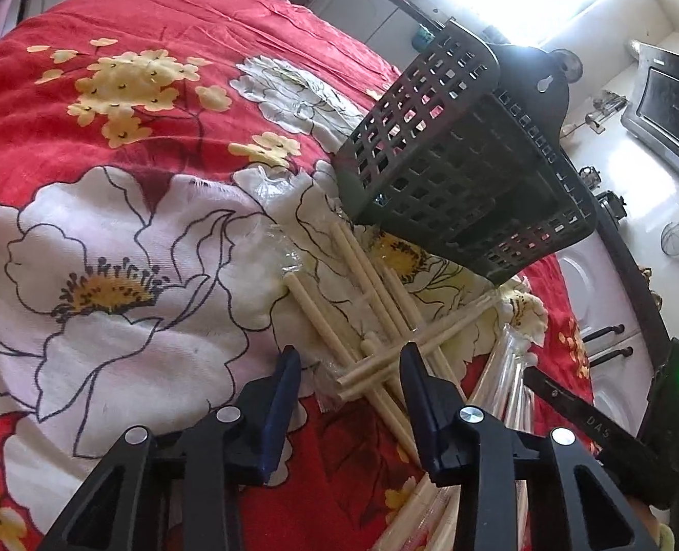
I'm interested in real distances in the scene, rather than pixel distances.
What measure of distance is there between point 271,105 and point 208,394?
17.1 cm

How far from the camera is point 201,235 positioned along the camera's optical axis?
11.0 cm

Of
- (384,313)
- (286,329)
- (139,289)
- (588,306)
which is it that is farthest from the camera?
(588,306)

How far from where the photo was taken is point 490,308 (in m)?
0.22

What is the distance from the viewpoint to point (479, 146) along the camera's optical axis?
0.424 feet

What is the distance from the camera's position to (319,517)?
0.09 m

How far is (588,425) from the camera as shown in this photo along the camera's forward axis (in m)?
0.14

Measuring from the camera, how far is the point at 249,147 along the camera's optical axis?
0.487 ft

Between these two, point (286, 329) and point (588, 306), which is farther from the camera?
point (588, 306)

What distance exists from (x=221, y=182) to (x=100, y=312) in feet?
0.24

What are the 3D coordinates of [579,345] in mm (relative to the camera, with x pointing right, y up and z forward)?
(347, -101, 353)

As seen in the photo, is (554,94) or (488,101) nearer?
(488,101)

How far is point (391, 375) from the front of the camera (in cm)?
13.3

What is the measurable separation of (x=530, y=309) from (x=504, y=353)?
0.289 ft

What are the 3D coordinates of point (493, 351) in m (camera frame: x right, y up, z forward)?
(0.106, -0.052, 0.195)

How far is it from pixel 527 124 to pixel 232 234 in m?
0.22

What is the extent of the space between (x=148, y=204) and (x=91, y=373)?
63 mm

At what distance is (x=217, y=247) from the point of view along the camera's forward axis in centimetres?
11.4

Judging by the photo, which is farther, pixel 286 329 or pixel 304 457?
pixel 286 329

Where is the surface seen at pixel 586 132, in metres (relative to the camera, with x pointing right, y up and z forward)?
(1.624, 0.960, 1.453)

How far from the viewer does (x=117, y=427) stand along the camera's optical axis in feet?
0.22

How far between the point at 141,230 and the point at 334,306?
0.278ft

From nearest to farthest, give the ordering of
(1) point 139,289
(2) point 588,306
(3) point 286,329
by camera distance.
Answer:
(1) point 139,289 < (3) point 286,329 < (2) point 588,306
